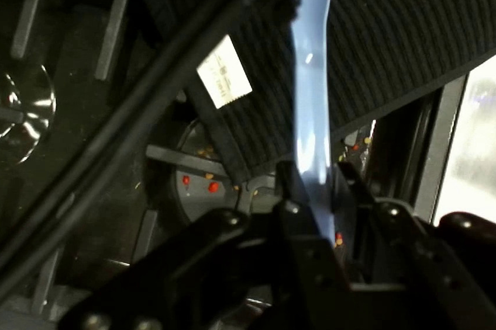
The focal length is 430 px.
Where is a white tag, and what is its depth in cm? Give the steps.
Pixel: (221, 73)
Edge pixels: (202, 82), (240, 63)
Size in pixels = √((240 - 202)² + (82 - 63)²) = 42 px
Actual size ≈ 2.9 cm
Depth = focal length × actual size / size in pixels = 430 × 2.9 / 42 = 29.7 cm
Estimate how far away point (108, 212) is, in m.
0.359
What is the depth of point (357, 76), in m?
0.286
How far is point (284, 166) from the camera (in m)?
0.161
